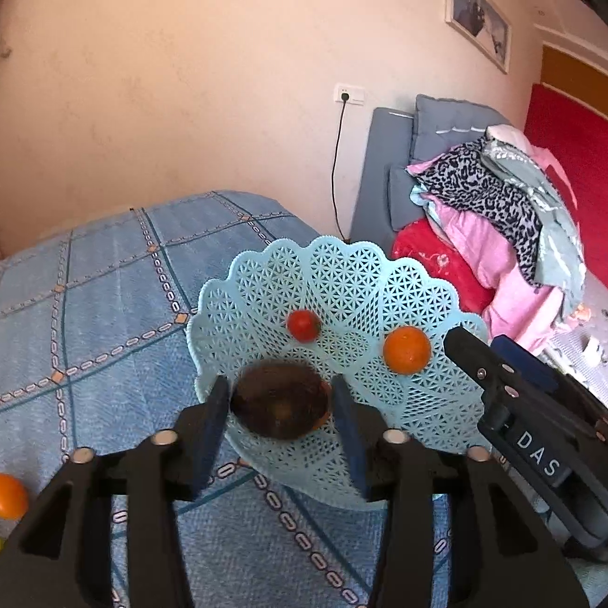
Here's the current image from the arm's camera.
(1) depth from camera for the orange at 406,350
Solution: Close to 19.5 centimetres.
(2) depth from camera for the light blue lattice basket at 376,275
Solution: Close to 25.0 centimetres.
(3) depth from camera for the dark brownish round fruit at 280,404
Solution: Close to 10.4 centimetres.
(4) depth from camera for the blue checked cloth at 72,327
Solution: Close to 22.3 centimetres.
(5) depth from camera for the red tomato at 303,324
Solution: Close to 22.2 centimetres.
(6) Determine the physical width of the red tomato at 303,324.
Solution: It's about 2.7 centimetres across.
